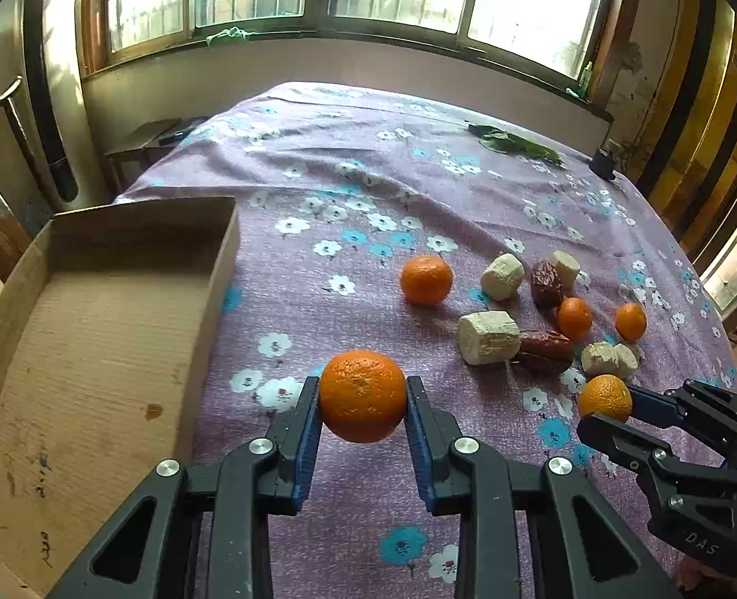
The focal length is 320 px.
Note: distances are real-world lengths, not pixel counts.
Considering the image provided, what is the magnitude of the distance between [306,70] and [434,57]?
527mm

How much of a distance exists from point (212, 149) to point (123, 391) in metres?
0.31

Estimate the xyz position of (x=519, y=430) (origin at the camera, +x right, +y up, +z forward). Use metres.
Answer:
(0.094, -0.081, 0.168)

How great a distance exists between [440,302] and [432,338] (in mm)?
32

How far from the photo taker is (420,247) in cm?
26.6

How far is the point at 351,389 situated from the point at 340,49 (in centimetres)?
135.4

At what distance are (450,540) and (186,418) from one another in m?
0.15

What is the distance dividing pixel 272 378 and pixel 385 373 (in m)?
0.09

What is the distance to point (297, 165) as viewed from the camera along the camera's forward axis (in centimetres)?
32.4

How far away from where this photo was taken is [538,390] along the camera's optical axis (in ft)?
0.61

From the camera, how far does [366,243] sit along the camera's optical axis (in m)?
0.26

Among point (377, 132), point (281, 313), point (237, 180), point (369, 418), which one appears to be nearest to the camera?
point (369, 418)

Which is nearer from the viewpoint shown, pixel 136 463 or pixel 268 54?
pixel 136 463

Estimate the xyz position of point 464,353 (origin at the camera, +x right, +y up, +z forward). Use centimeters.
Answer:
(6.2, -3.5, 19.5)

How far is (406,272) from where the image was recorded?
8.30 inches

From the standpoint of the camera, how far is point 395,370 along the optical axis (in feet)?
0.37

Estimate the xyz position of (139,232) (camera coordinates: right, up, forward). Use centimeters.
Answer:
(-18.9, 5.7, 20.6)

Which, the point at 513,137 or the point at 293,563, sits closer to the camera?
the point at 293,563

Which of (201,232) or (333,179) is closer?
(201,232)

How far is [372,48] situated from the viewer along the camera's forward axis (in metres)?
0.96

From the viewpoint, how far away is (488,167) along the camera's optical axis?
0.40 metres

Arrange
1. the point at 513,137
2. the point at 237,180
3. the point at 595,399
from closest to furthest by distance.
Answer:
1. the point at 595,399
2. the point at 237,180
3. the point at 513,137

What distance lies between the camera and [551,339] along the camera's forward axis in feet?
0.61
